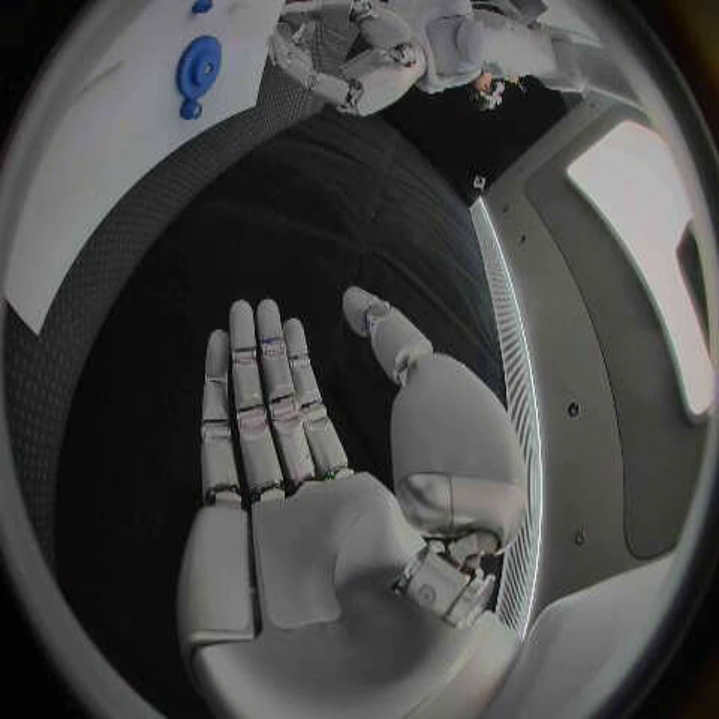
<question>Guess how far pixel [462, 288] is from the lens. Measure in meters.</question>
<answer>1.497 meters</answer>
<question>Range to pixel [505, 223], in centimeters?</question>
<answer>193.4 centimeters</answer>
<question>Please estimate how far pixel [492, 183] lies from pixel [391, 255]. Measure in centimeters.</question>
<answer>275.1 centimeters</answer>
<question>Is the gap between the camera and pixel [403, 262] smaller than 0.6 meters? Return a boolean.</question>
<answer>false</answer>
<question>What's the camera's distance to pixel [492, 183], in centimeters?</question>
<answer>219.2 centimeters</answer>
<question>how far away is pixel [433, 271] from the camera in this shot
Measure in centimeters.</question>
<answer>130.5 centimeters</answer>
